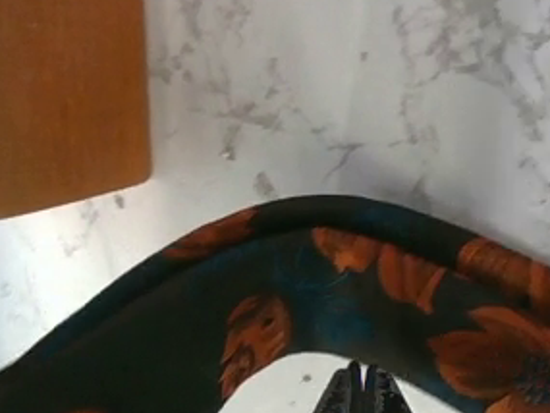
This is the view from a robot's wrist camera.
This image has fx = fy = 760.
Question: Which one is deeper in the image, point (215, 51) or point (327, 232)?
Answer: Point (215, 51).

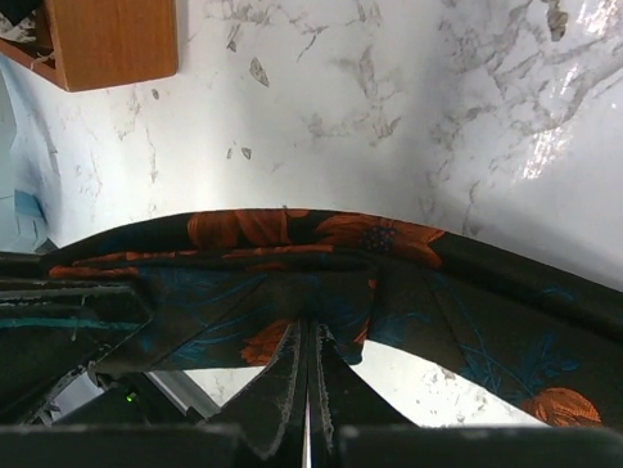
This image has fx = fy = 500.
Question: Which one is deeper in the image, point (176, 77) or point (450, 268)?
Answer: Point (176, 77).

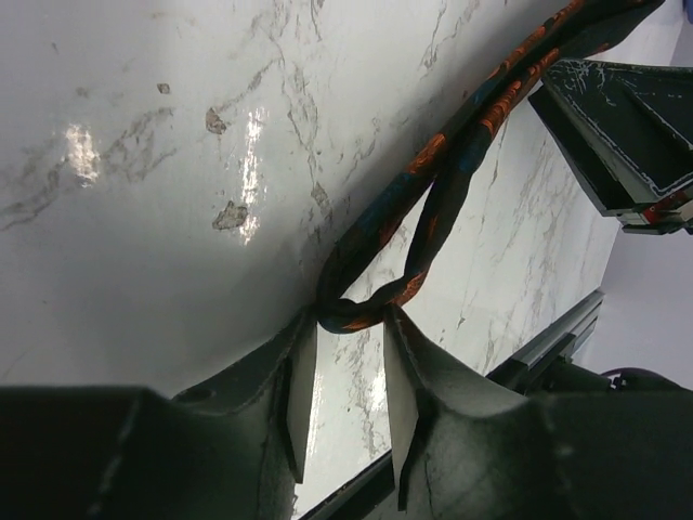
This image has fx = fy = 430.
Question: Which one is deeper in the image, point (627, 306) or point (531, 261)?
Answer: Point (627, 306).

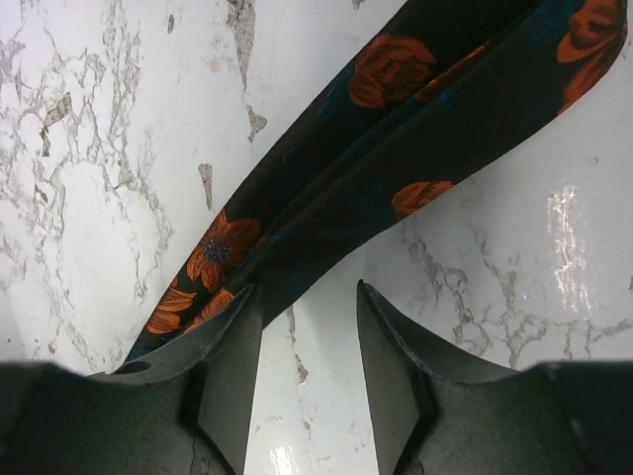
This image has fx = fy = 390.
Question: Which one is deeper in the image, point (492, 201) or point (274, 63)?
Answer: Point (274, 63).

